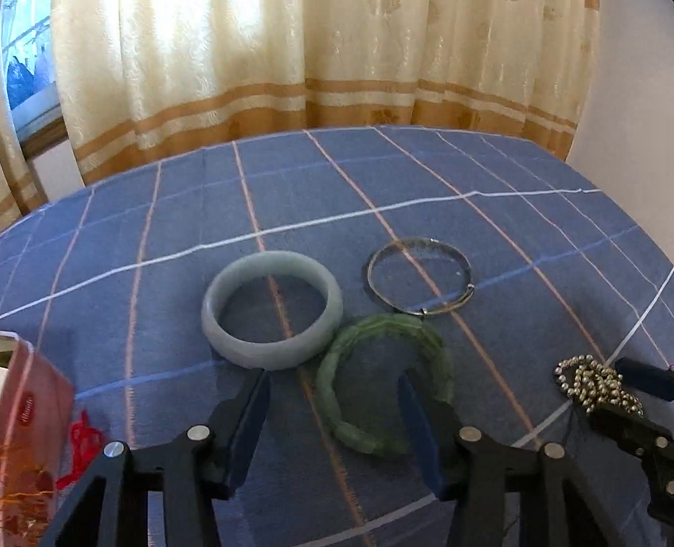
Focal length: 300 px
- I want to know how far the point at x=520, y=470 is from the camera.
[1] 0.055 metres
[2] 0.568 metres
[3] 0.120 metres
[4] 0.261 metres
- [1] 0.055 metres
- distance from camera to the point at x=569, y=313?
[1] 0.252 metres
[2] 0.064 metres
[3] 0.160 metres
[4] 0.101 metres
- [3] 0.160 metres
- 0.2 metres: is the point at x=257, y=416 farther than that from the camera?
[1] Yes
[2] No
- [2] No
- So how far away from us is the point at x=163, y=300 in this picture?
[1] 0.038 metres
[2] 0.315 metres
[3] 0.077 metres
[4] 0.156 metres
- [4] 0.156 metres
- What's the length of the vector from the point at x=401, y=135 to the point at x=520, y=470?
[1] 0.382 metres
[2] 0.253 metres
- [1] 0.382 metres
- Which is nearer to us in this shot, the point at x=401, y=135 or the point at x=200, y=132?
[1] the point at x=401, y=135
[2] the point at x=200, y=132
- [1] the point at x=401, y=135
